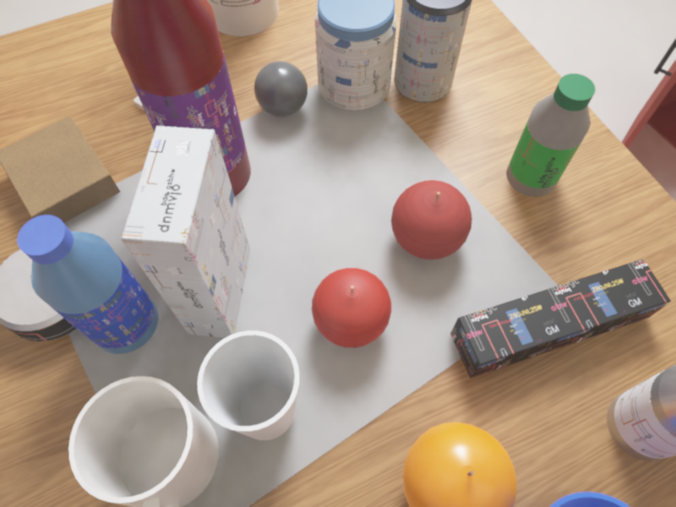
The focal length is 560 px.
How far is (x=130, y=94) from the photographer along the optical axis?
2.063 feet

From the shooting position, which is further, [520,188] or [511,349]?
[520,188]

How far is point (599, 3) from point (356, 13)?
1721 mm

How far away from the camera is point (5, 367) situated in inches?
18.99

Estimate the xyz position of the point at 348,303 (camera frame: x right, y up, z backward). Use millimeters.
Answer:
(8, -40, -440)

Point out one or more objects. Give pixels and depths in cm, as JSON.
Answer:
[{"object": "ball", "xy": [280, 89], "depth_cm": 56.3}, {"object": "bottle", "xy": [88, 285], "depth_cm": 38.7}, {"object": "jar", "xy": [355, 51], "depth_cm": 53.3}, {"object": "box", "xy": [557, 317], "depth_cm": 45.7}]

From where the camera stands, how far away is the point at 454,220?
47.5 cm

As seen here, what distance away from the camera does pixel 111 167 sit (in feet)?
1.91

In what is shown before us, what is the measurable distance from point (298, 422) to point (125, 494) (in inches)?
5.45

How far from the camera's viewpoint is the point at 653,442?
405 millimetres

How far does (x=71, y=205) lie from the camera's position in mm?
536

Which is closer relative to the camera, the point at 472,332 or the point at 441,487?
the point at 441,487

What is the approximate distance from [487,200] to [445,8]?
0.18 metres

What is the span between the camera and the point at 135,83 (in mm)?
427

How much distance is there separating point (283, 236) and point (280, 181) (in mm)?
65

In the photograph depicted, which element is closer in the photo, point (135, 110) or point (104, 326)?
point (104, 326)

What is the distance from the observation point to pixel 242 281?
1.669 feet

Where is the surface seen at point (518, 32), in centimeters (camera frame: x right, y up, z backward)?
(21.7, 26.6, -67.1)
